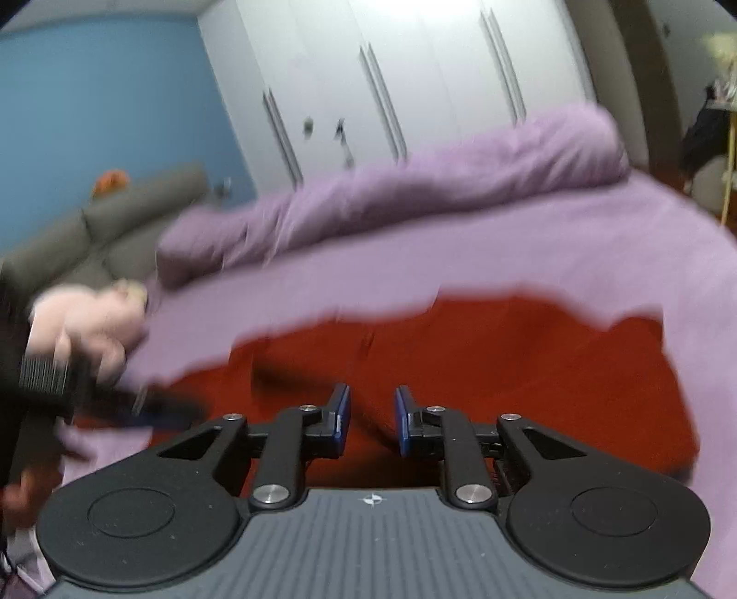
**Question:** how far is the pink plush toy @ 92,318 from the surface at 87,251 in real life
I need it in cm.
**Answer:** 87.6 centimetres

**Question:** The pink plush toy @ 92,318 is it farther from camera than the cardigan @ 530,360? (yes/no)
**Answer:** yes

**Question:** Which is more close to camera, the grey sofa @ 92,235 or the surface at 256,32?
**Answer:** the grey sofa @ 92,235

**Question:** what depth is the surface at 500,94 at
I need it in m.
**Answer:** 1.573 metres

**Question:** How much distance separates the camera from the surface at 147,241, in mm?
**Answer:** 1375 millimetres

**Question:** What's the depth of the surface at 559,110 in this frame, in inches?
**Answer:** 26.6 inches

